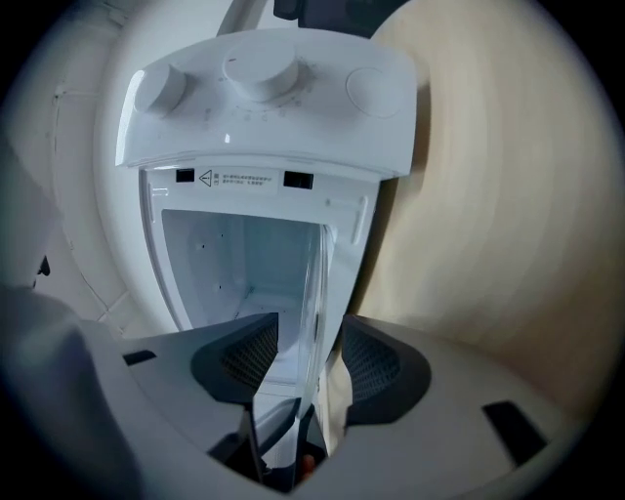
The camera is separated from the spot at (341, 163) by 0.084 m.
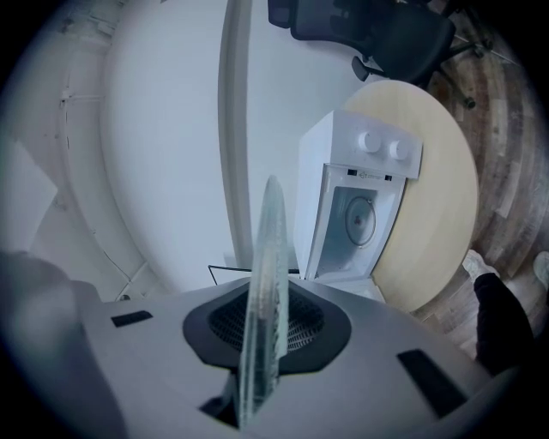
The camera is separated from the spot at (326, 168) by 0.233 m.
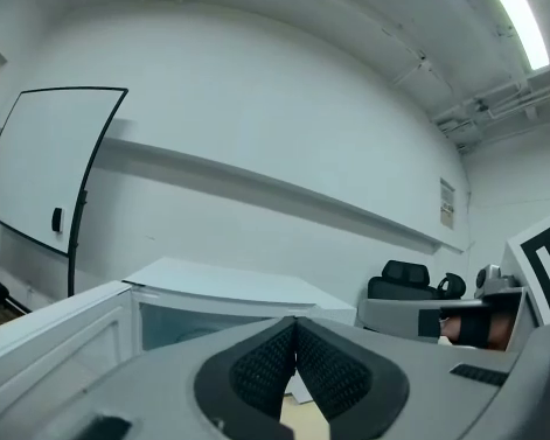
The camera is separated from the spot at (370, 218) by 1.276 m.
